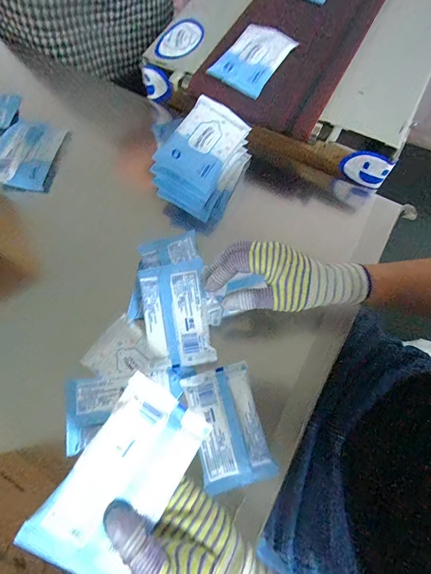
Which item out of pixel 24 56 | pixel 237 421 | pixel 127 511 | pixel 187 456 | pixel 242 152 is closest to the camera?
pixel 127 511

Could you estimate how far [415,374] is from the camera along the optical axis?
429 mm

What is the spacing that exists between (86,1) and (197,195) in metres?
0.582

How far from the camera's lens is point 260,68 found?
49.0 cm

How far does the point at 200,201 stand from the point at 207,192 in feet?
0.057

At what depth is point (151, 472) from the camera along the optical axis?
264mm

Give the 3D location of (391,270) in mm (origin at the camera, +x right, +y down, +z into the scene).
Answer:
(207, -19, 380)

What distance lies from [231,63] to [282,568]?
0.726m

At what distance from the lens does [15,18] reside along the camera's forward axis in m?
0.659

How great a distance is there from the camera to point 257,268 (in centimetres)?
33.7

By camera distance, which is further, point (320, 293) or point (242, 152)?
point (242, 152)

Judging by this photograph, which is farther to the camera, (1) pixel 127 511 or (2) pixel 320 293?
(2) pixel 320 293

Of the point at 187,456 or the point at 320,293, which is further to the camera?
the point at 320,293

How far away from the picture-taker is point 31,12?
64.4 centimetres

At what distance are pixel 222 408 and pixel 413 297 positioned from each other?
265mm

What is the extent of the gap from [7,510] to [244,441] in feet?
0.811

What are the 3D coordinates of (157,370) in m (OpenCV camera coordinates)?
(-0.073, 0.105, 0.407)

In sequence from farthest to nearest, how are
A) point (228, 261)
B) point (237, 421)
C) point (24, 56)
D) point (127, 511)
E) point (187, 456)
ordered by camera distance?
point (24, 56), point (237, 421), point (228, 261), point (187, 456), point (127, 511)

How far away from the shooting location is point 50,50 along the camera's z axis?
2.319 feet

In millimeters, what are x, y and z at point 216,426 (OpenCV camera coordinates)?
(1, 168, 389)

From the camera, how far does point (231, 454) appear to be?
0.378 metres

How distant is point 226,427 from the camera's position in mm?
388

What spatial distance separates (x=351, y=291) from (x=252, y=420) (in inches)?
7.54
